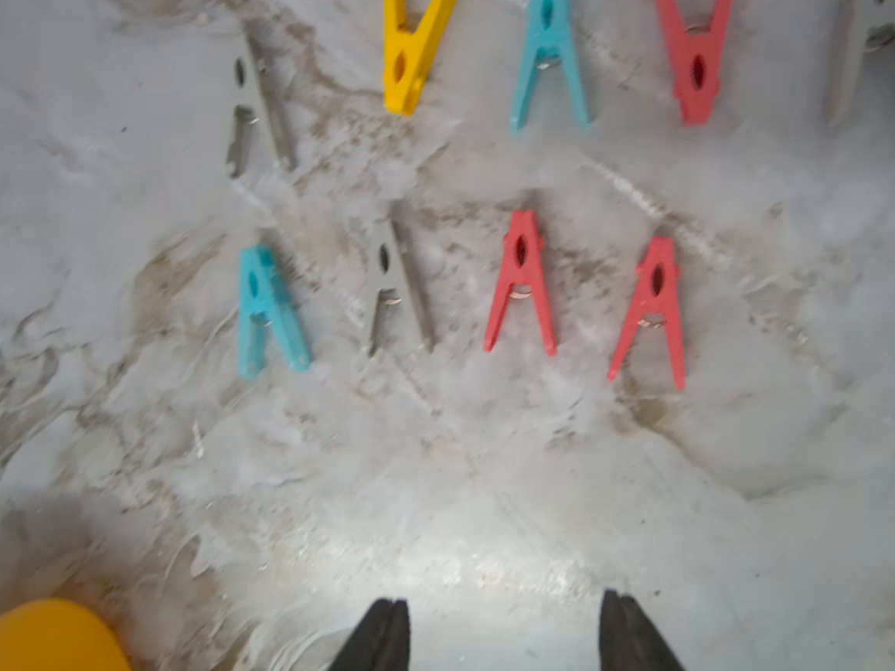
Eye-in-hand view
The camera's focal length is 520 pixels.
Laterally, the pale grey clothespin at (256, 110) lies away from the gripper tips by 10.8 cm to the left.
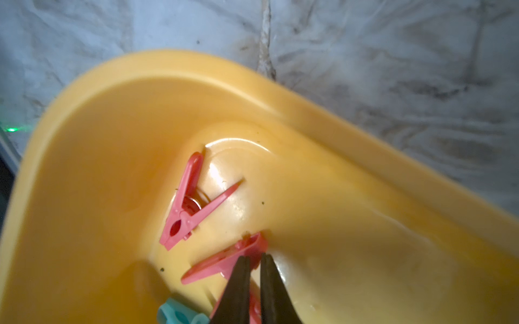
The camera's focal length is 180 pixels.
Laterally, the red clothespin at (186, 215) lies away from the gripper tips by 3.9 cm to the left.
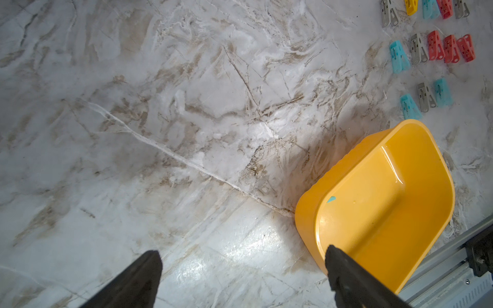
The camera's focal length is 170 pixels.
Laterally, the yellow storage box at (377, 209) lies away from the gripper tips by 23.5 cm to the right.
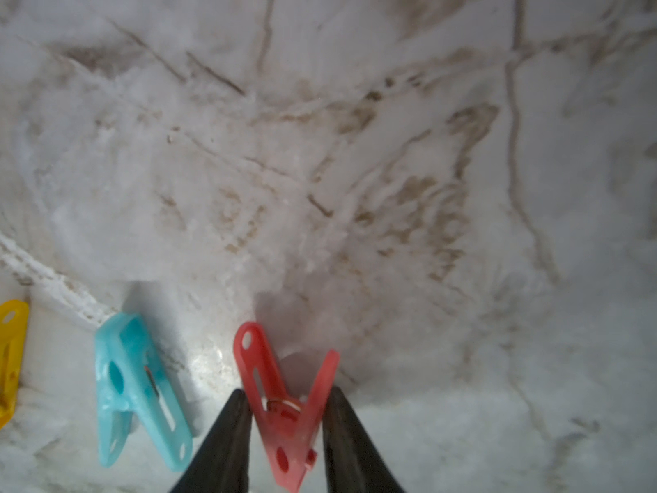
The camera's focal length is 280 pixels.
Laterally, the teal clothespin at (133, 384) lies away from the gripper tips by 4.8 cm to the left.
